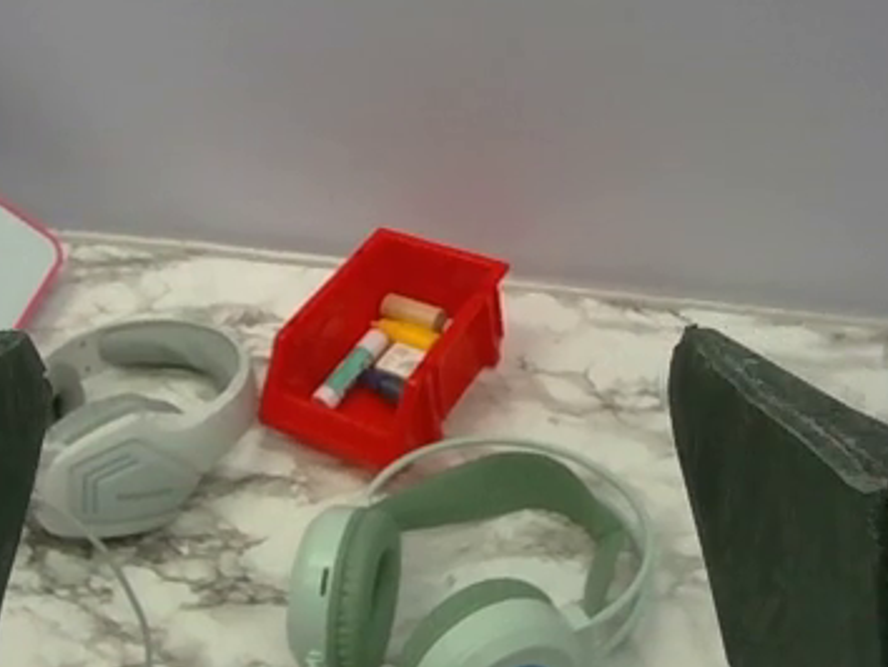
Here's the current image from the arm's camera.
<question>Starting from the mint-green headphones, which way in the image do you go to reach the red box located at <364, 432>: up or down?
(a) down
(b) up</question>
<answer>b</answer>
<question>Using the red box located at <364, 432> as the anchor, which vertical direction in the image is the grey ear cushion located at <364, 570>? Select up or down.
(a) up
(b) down</question>
<answer>b</answer>
<question>Does the red box located at <364, 432> measure under 70 mm across?
(a) Yes
(b) No</question>
<answer>b</answer>
<question>For the grey ear cushion located at <364, 570> to end up at the mint-green headphones, does it shift right or left?
(a) left
(b) right</question>
<answer>b</answer>
